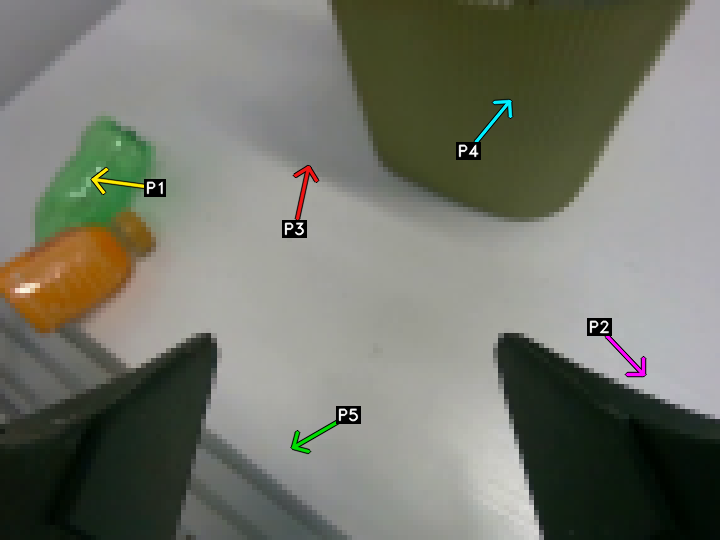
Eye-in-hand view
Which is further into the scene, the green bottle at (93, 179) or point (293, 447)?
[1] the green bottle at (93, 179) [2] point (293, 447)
1
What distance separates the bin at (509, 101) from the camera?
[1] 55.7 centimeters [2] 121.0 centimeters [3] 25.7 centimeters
3
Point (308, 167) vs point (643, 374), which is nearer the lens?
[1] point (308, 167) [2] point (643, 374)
2
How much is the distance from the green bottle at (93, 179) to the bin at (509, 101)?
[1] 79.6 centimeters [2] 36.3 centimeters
2
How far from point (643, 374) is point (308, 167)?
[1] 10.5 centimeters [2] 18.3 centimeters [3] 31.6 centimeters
3
